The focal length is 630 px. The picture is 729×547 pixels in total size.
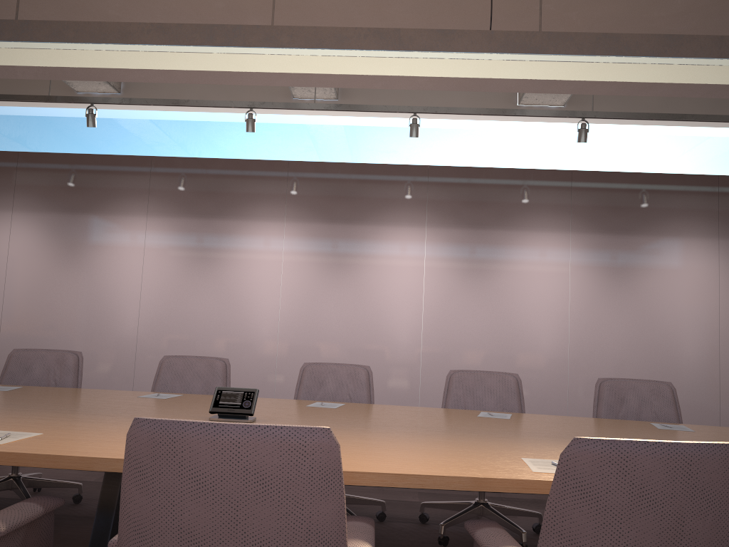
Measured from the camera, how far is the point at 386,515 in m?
3.92

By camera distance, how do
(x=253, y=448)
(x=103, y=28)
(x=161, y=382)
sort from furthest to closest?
(x=161, y=382) > (x=103, y=28) > (x=253, y=448)

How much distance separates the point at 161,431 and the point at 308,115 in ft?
21.1

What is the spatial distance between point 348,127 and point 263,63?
14.7ft

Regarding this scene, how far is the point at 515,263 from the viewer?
681 cm

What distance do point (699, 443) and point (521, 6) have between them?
9.80ft

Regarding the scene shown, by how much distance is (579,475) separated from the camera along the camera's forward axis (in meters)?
1.43

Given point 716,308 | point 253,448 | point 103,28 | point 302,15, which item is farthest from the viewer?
point 716,308

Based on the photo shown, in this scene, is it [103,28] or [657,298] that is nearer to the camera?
[103,28]

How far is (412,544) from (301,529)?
2.37 m

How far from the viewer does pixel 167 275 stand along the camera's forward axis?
6.98m

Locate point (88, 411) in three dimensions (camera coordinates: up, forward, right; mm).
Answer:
(-623, 2856, -1248)

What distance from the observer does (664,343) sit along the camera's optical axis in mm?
6648

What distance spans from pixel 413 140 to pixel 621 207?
7.91 ft

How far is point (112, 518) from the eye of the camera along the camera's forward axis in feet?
6.83

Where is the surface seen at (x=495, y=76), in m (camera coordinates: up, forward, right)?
(0.93, 2.99, 0.62)

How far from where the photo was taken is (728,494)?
1436mm

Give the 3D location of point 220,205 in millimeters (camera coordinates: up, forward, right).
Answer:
(757, 7029, -1605)

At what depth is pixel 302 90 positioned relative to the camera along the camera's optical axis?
686 centimetres

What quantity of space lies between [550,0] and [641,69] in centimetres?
101

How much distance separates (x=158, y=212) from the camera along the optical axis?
23.1 feet

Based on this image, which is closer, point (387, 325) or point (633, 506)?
point (633, 506)
